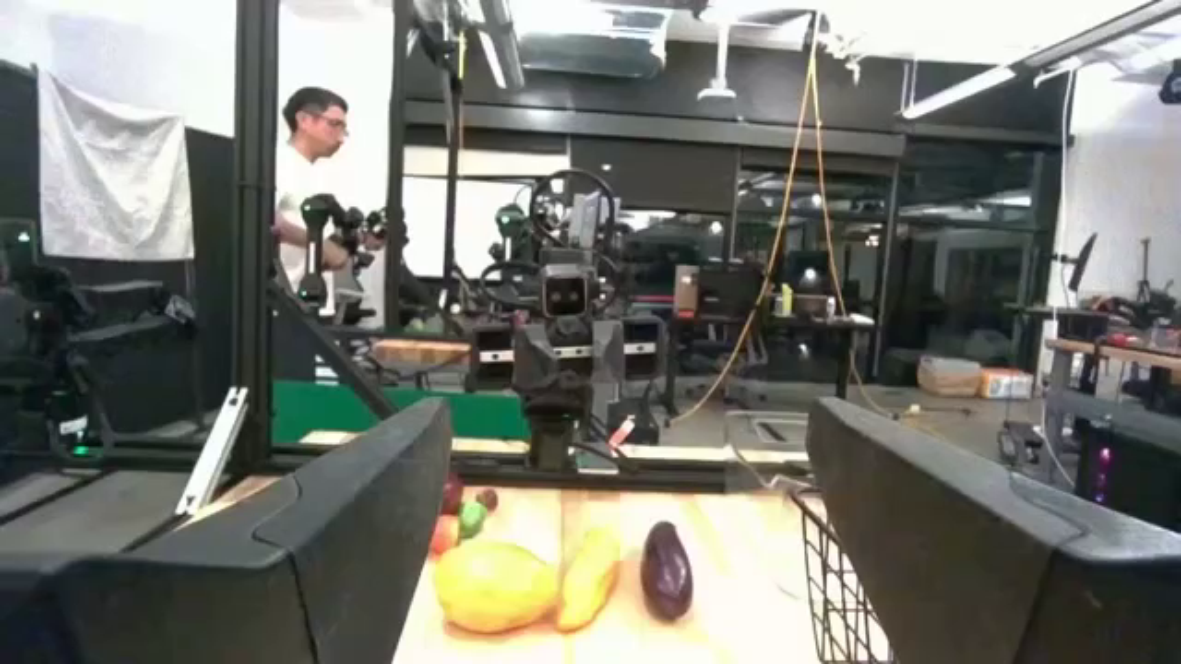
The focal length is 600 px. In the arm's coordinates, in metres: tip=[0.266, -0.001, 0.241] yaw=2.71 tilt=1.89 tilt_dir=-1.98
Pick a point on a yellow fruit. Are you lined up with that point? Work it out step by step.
Yellow fruit: pixel (493, 580)
Spot straight below the gripper: below the image
Offset right in the image ≈ -0.063 m
Offset up in the image ≈ 0.322 m
Image right, in the arm's axes = (cos(yaw), sin(yaw)) = (cos(2.71), sin(2.71)) = (-0.908, 0.418)
Image up, in the arm's axes = (-sin(yaw), cos(yaw)) = (-0.418, -0.908)
Move = offset right × image right + offset up × image up = -0.063 × (-0.908, 0.418) + 0.322 × (-0.418, -0.908) = (-0.077, -0.319) m
Goal = tip + move = (0.266, -0.001) + (-0.077, -0.319) = (0.189, -0.320) m
Distance to move = √((-0.077)² + (-0.319)²) = 0.328 m
Lined up (within 0.02 m)? 0.328 ≥ 0.02, so no
